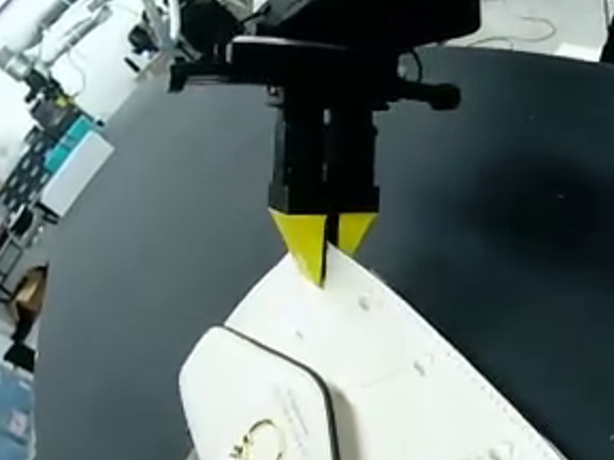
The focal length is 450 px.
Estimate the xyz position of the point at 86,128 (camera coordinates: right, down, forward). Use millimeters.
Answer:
(-1138, -583, 2145)

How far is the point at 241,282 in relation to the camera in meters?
0.380

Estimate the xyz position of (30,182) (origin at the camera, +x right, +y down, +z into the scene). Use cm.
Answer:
(-321.3, -73.0, 462.0)

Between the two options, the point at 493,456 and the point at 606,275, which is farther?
the point at 606,275

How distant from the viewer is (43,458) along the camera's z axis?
0.453 m

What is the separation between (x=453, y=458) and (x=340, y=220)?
0.126 metres

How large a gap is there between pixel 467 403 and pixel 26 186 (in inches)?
221.80

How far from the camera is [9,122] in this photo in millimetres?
4600

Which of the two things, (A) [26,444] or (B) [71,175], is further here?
(A) [26,444]

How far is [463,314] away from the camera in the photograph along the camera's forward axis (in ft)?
0.733

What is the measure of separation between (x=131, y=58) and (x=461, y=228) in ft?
18.325

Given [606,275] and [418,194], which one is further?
[418,194]

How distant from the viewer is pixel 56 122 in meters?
4.557

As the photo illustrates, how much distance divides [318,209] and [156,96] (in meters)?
1.561

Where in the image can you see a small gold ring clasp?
[254, 450]

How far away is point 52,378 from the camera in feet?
1.917

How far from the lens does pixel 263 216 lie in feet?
1.404

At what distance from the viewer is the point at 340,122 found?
21.3 centimetres
